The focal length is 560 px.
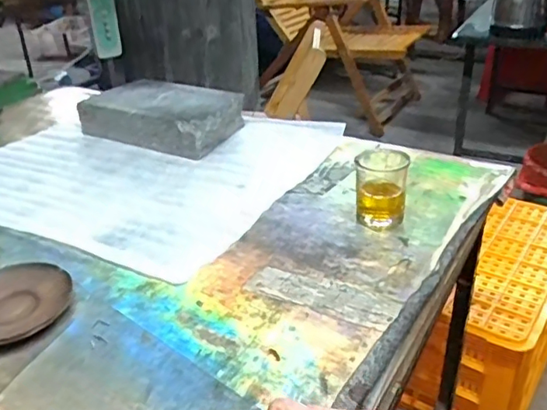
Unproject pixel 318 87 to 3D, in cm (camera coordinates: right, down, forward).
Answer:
(20.0, -52.6, 250.5)

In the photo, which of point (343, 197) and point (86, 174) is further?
point (86, 174)

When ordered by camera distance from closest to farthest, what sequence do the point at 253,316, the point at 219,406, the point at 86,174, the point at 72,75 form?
the point at 219,406 → the point at 253,316 → the point at 86,174 → the point at 72,75

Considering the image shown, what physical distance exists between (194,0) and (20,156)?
1014 millimetres

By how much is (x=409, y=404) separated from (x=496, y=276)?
0.29m

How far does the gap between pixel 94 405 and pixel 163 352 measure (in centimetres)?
7.1

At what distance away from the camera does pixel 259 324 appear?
518 mm

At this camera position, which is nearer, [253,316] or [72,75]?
[253,316]

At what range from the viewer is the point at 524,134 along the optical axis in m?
2.42

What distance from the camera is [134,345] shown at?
50.2 centimetres

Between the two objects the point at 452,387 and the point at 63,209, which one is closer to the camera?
the point at 63,209

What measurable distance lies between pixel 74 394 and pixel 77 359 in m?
0.04

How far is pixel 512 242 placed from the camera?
3.779 feet

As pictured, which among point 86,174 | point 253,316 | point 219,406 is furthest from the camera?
point 86,174

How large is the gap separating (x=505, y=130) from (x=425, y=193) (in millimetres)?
1926

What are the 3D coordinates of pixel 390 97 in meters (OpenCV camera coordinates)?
(0.557, -0.512, 2.666)

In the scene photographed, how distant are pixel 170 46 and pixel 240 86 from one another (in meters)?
0.28

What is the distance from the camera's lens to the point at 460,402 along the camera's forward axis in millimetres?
1012

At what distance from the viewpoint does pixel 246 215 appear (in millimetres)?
686

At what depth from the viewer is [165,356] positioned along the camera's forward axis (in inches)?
19.10

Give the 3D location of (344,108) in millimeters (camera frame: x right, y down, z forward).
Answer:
(330, -449, 2599)

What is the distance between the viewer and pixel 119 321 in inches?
20.71

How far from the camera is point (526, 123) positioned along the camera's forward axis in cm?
242.0
